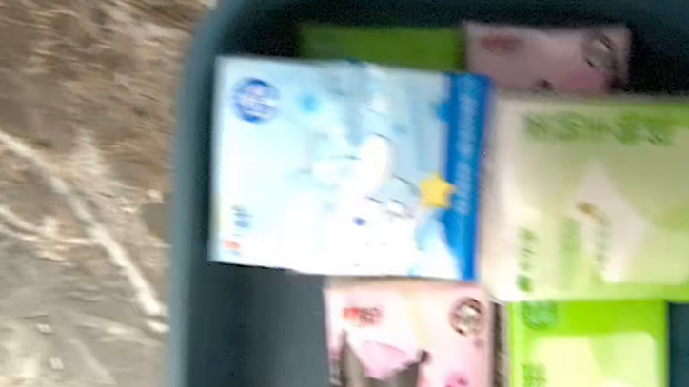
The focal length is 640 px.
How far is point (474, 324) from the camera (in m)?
0.20
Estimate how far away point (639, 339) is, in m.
0.20
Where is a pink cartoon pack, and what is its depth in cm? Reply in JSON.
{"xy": [409, 329], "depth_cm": 20.0}
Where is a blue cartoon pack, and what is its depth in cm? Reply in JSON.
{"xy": [346, 159], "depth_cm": 17.3}
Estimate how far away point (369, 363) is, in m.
0.20
